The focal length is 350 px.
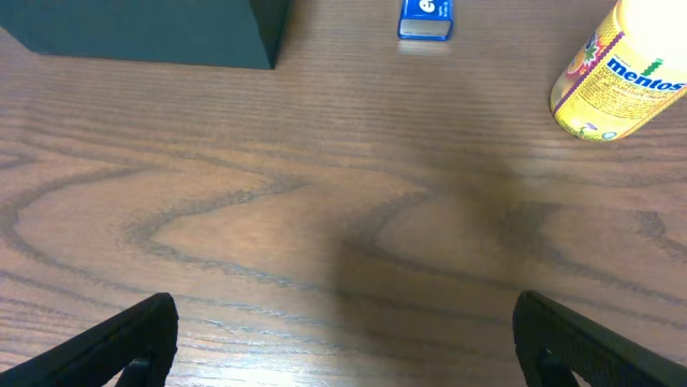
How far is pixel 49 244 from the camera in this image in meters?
0.217

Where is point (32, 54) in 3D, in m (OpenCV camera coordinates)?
(-0.250, -0.112, 0.281)

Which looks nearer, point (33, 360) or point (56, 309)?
point (33, 360)

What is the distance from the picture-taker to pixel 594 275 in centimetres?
19.5

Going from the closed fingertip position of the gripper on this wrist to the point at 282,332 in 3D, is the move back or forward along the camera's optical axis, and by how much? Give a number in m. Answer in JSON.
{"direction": "forward", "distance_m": 0.096}

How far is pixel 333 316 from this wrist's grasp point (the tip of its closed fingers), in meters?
0.105

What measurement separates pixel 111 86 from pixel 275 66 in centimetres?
12.7

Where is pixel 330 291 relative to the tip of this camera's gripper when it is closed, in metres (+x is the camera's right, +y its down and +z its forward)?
(-0.006, 0.022, 0.104)

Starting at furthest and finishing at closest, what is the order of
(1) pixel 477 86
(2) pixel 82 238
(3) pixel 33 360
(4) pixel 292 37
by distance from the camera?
(4) pixel 292 37, (1) pixel 477 86, (2) pixel 82 238, (3) pixel 33 360

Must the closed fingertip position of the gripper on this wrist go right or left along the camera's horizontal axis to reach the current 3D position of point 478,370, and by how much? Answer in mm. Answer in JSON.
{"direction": "right", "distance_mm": 72}

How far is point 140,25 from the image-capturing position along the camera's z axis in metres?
0.234

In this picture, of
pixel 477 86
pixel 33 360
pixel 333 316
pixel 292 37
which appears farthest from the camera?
pixel 292 37

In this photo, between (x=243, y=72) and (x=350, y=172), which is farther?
(x=243, y=72)

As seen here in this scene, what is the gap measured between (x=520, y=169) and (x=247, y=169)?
177 mm

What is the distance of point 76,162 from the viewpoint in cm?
23.9

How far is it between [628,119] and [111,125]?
337mm

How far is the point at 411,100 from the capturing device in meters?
0.246

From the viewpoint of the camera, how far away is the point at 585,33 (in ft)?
0.861

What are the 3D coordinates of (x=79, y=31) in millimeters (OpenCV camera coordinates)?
(-187, -115, 248)

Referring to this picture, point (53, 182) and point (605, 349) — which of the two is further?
point (53, 182)

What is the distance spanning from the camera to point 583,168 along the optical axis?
0.220 metres

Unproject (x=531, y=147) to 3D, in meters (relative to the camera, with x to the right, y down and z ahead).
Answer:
(0.126, -0.029, 0.227)

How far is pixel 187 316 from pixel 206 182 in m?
0.083

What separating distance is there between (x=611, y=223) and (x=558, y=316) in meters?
0.171

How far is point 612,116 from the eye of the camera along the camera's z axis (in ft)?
0.656

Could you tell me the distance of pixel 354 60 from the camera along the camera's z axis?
262 millimetres

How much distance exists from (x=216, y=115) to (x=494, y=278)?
0.693 feet
